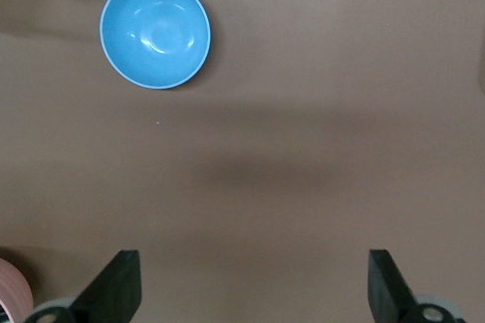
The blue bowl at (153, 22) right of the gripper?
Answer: No
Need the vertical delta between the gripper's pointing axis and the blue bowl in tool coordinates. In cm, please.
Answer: That's 14.9 cm up, gripper frame.
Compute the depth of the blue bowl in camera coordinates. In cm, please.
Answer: Close to 50.1 cm.
